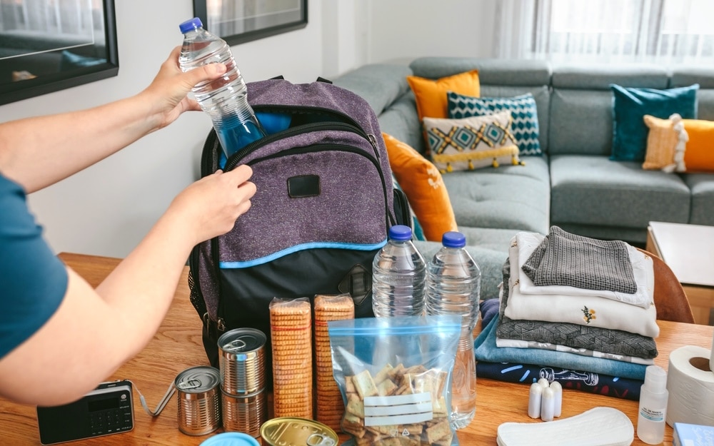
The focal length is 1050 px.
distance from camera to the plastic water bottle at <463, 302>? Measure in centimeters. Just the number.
169

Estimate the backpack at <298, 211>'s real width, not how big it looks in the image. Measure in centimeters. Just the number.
32

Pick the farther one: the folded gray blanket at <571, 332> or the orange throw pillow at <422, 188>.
orange throw pillow

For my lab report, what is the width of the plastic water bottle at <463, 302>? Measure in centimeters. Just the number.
8

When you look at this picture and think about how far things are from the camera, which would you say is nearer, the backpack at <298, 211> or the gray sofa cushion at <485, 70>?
backpack

